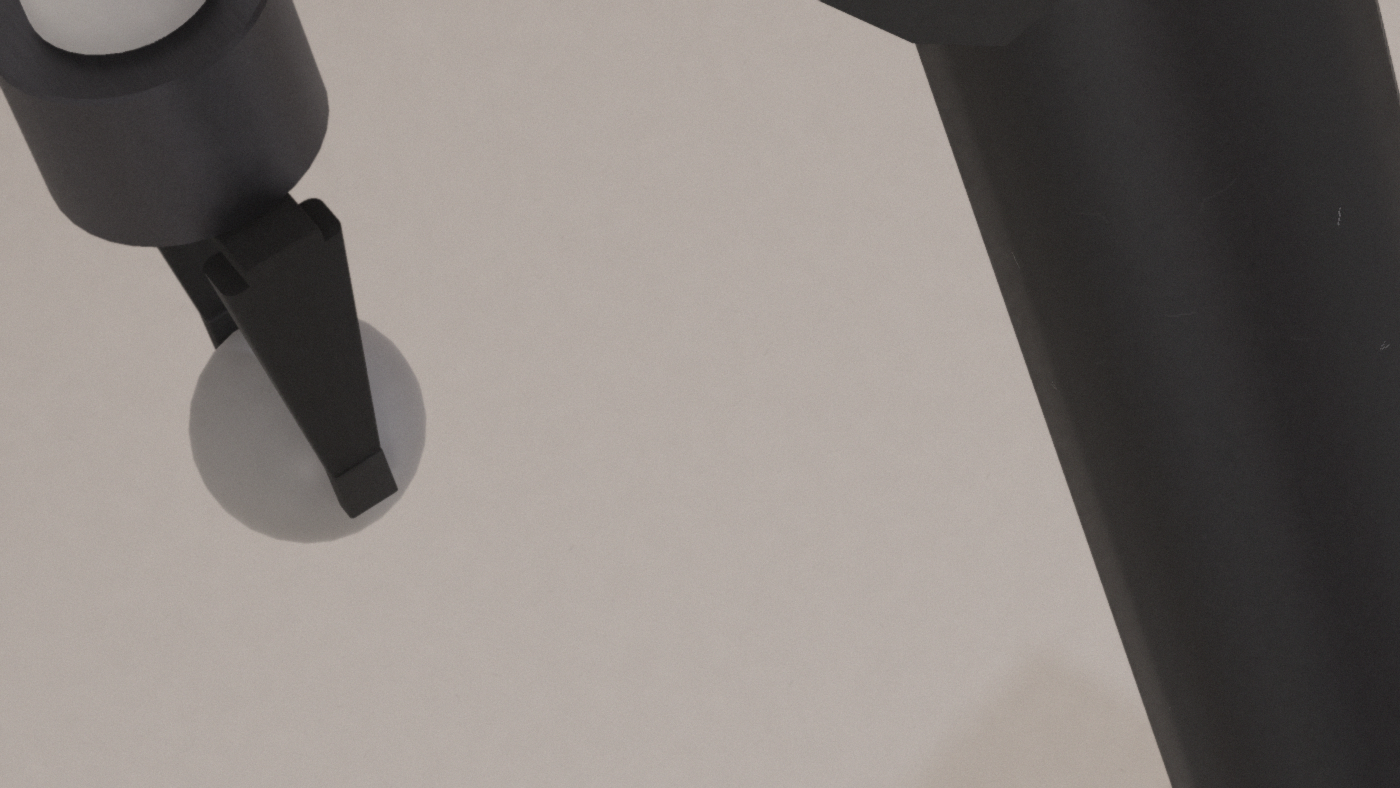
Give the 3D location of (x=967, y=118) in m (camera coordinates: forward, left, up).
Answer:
(0.677, -0.045, 0.047)

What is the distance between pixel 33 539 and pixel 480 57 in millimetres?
435

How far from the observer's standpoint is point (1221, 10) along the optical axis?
2.110 ft

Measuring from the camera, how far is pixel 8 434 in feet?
8.02

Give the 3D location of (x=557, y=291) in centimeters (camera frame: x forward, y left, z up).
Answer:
(242.1, 8.6, 6.2)

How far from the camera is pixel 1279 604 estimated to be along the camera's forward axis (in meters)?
0.74

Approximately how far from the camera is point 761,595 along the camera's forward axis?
7.353 feet

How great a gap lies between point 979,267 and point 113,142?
55.59 inches

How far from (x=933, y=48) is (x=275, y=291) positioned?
37.5 cm

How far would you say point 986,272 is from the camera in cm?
235.7

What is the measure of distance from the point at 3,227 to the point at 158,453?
0.24m

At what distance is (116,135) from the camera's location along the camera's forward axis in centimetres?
98.1

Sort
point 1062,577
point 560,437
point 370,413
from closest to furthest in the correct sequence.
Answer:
point 370,413
point 1062,577
point 560,437

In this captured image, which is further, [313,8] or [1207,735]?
[313,8]

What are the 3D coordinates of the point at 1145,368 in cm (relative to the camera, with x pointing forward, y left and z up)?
(70.2, -7.8, 0.4)

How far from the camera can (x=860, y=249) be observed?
239.0 cm

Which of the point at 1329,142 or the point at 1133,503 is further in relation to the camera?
the point at 1133,503

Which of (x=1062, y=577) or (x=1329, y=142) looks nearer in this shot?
(x=1329, y=142)

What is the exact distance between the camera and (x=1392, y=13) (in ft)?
7.93

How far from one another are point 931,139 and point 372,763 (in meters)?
0.53

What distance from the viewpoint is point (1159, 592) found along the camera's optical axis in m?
0.76

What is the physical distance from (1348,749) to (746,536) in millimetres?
1499

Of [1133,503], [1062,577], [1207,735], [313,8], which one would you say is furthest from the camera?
[313,8]
